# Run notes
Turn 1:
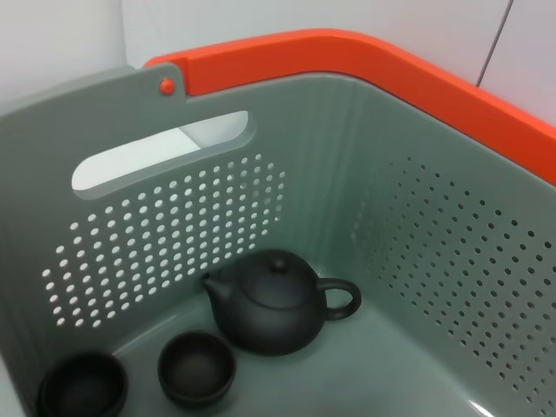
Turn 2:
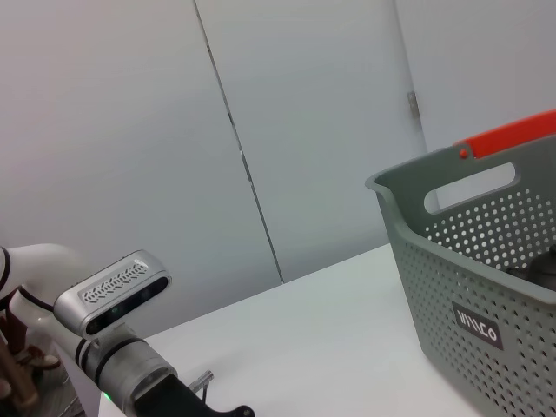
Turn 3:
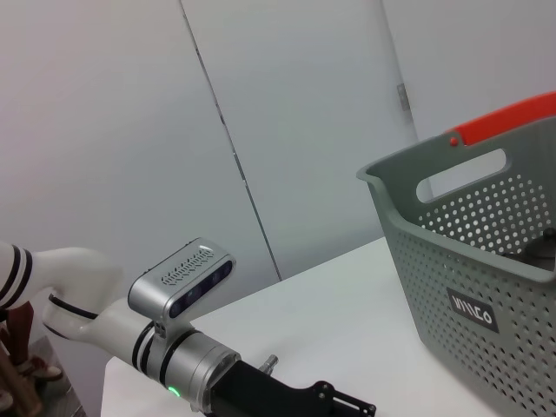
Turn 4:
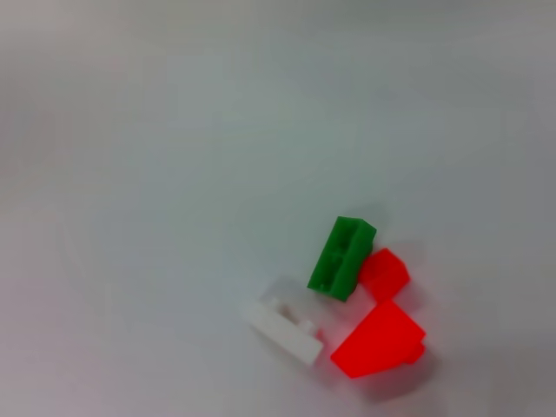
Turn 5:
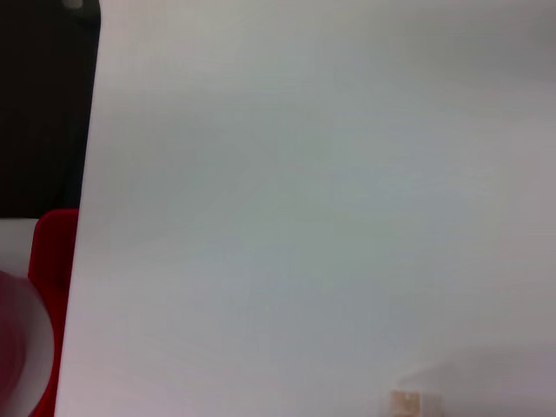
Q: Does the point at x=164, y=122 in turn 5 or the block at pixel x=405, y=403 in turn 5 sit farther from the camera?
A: point at x=164, y=122 in turn 5
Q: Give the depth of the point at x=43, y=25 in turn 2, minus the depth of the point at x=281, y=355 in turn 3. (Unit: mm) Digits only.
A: 160
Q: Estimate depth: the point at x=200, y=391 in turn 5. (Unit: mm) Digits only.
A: 197
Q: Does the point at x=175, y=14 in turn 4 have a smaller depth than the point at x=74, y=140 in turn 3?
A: yes
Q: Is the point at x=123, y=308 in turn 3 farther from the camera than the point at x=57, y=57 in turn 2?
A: no
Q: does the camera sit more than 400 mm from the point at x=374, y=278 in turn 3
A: yes
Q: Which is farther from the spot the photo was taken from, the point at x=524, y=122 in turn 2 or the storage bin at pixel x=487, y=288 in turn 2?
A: point at x=524, y=122 in turn 2
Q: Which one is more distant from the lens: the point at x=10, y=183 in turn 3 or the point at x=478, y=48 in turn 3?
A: point at x=10, y=183 in turn 3
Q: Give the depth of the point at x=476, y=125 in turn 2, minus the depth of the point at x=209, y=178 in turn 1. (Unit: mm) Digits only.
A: 425
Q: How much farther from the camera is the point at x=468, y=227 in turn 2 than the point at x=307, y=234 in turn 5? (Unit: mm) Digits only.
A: 363
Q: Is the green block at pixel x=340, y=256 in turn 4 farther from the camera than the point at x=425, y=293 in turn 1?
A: no
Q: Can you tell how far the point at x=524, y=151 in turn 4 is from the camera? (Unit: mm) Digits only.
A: 225
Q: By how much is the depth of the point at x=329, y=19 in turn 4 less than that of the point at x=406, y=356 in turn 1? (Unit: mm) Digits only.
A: 144
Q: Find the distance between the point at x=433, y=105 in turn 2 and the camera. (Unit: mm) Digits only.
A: 832
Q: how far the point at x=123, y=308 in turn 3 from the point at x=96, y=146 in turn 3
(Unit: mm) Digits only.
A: 420
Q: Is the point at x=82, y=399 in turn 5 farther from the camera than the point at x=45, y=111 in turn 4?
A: no
